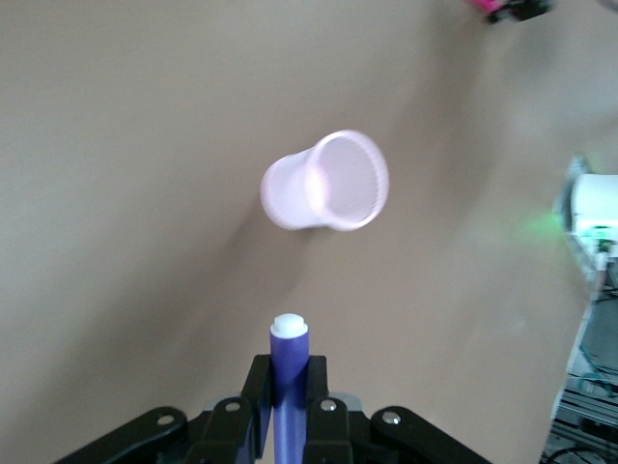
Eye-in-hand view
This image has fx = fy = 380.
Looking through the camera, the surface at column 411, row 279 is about 53.7 centimetres away.
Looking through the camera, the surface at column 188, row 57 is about 37.0 centimetres away.
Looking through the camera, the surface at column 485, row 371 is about 63.1 centimetres away.
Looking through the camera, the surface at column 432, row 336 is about 55.8 centimetres away.
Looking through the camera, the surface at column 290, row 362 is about 15.1 centimetres away.
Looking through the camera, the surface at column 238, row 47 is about 40.0 centimetres away.
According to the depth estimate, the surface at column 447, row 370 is 57.6 centimetres from the camera.
